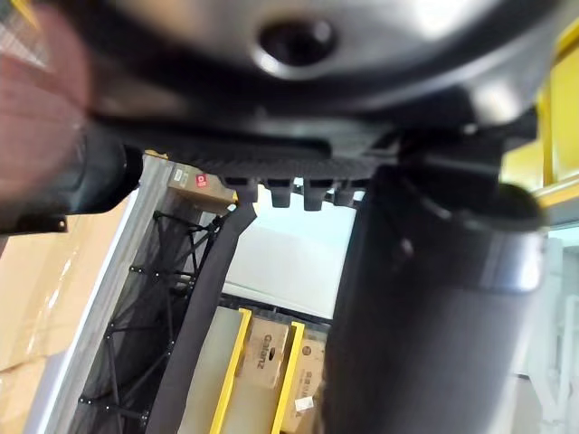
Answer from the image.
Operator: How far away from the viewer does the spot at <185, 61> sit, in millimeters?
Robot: 42 mm
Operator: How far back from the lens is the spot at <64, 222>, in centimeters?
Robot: 27.5 cm
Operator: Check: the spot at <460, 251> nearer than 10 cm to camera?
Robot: yes
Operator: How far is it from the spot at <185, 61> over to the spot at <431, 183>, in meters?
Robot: 0.044 m
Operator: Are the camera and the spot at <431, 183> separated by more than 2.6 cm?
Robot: yes
